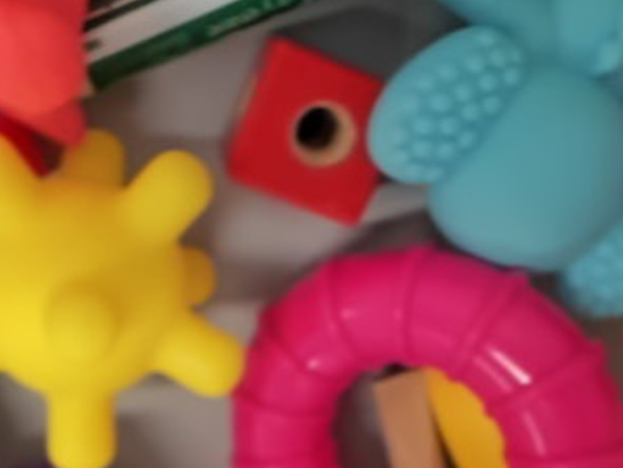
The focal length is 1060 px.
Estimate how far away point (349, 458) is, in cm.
27.9
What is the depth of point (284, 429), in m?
0.254
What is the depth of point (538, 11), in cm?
22.0
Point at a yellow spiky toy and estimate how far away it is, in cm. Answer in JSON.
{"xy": [82, 280], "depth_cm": 21.3}
